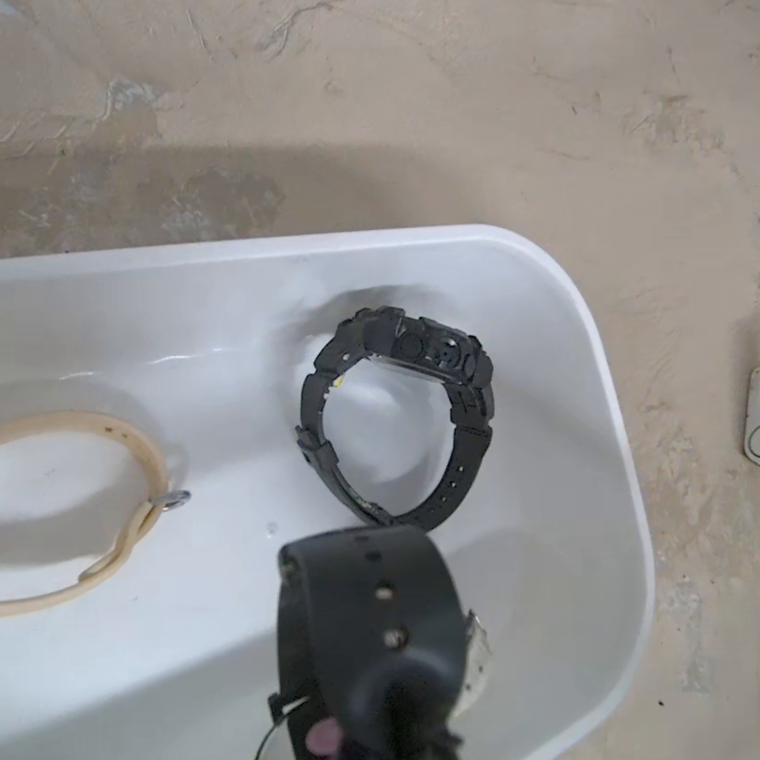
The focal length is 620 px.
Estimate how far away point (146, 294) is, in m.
0.179
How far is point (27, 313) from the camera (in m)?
0.165
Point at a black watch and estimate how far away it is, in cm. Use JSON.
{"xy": [387, 336], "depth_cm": 21.6}
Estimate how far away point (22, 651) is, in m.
0.185
